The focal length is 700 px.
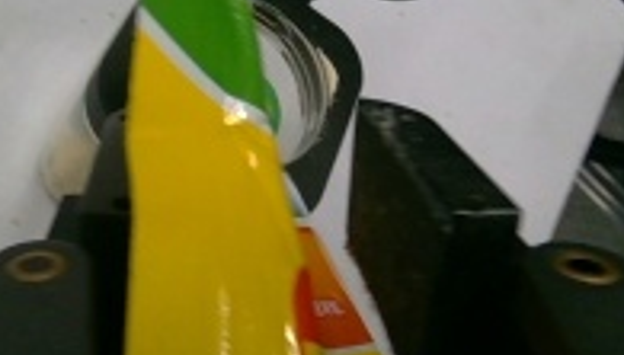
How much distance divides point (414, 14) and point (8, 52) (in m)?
0.209

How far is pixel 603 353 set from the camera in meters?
0.067

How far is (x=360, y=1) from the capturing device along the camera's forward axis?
1.150 feet

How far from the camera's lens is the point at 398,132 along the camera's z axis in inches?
3.87

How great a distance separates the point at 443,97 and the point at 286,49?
0.159 meters

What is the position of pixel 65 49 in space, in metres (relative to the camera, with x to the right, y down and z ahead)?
(-0.096, -0.050, 0.259)

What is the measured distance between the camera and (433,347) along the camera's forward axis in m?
0.087

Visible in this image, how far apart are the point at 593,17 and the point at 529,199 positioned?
0.467 feet

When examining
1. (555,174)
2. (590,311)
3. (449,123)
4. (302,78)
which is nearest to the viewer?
(590,311)

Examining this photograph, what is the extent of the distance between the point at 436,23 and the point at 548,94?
7.9 centimetres

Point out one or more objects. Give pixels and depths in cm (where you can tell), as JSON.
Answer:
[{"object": "jar", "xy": [302, 65], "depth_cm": 22.0}, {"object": "bag", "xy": [206, 292]}]

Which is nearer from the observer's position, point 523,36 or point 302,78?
point 302,78

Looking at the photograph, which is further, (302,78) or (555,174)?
(555,174)

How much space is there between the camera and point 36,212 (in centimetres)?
23.7

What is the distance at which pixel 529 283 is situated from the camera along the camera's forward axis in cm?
7.8

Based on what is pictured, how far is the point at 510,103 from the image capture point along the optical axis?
0.387 m

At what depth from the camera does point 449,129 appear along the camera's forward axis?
0.358m

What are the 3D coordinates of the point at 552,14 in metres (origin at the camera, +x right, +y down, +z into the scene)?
(0.137, -0.095, 0.428)
